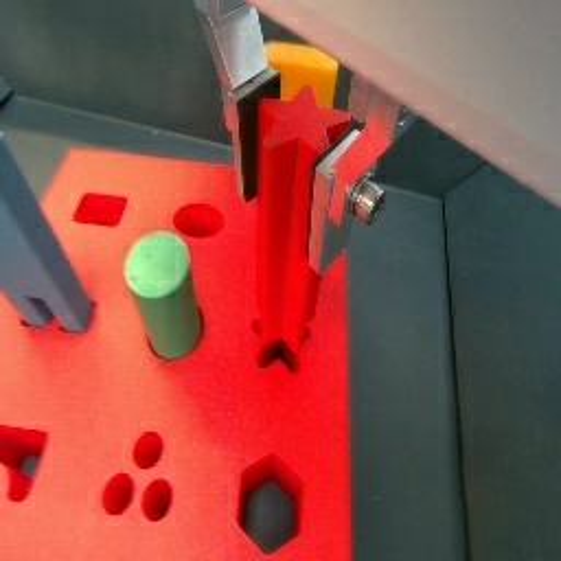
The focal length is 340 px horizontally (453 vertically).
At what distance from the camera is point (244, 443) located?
0.610ft

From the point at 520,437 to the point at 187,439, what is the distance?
0.665 ft

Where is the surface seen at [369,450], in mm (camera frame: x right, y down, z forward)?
(66, 88, 236)

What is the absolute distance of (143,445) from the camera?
0.616 feet

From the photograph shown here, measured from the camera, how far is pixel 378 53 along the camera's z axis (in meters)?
0.069

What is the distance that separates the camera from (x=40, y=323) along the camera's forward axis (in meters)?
0.209

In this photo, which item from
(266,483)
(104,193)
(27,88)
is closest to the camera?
(266,483)

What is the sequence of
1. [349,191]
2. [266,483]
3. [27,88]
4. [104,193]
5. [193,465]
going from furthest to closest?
[27,88]
[104,193]
[266,483]
[193,465]
[349,191]

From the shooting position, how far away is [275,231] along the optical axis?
0.146 metres

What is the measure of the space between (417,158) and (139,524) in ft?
1.040

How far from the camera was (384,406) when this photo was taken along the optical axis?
250mm

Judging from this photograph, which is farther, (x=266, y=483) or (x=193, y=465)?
(x=266, y=483)

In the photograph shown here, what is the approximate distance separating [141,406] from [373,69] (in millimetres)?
177

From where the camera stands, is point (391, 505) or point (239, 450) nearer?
point (239, 450)

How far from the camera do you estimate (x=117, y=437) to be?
0.184 meters

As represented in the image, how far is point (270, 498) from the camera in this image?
0.217 metres

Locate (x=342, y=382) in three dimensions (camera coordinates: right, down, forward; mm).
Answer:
(41, 46, 204)

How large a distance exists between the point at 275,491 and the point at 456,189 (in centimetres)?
27.3

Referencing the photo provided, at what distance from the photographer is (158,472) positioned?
177 millimetres

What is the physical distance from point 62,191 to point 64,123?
0.507ft

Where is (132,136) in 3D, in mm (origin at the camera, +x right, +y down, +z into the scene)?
(-155, -118, 372)

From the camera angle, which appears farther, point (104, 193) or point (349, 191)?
point (104, 193)

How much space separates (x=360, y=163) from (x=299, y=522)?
14.5 centimetres
